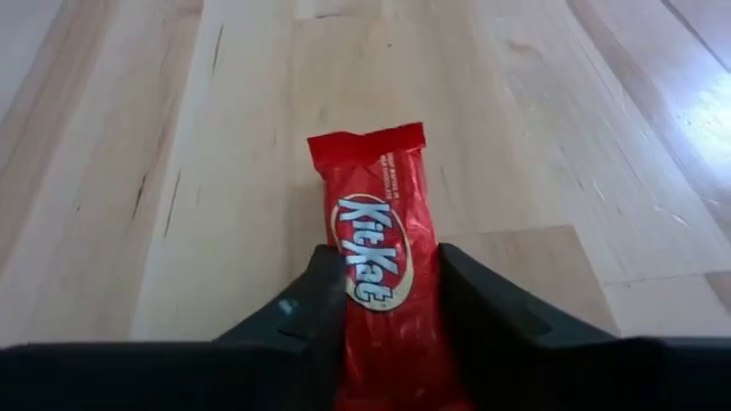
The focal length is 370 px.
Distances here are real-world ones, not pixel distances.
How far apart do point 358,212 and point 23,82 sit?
0.433 ft

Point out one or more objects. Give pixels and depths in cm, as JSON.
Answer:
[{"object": "red-wrapped bar", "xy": [377, 257], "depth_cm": 8.3}]

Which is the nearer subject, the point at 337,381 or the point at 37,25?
the point at 337,381

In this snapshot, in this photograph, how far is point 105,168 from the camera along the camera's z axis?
0.110 m

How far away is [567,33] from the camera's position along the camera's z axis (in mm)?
139

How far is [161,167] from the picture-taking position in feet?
0.363

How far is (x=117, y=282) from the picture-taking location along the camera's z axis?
0.093 metres

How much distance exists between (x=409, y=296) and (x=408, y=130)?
0.140ft

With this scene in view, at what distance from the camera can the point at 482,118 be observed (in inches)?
4.68

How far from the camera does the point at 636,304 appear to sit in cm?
9.0

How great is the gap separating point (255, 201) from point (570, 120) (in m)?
0.101

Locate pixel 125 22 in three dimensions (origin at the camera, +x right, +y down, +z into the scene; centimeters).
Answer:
(-9.4, -7.1, 14.4)

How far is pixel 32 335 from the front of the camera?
3.43 inches

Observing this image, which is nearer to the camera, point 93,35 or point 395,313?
point 395,313

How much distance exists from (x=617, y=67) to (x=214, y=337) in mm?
154

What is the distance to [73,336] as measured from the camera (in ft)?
0.285

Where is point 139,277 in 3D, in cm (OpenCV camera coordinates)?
(-5.7, 1.9, 9.4)

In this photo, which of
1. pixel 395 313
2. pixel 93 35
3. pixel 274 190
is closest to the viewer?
pixel 395 313
